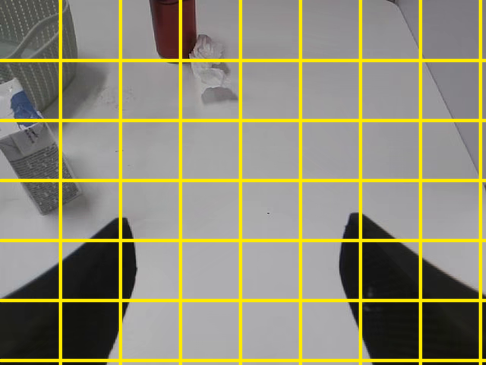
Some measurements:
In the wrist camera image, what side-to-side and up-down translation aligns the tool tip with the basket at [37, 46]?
left 7.8 inches and up 1.1 inches
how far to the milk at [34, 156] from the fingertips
9.6 inches
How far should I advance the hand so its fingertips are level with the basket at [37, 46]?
11.8 inches
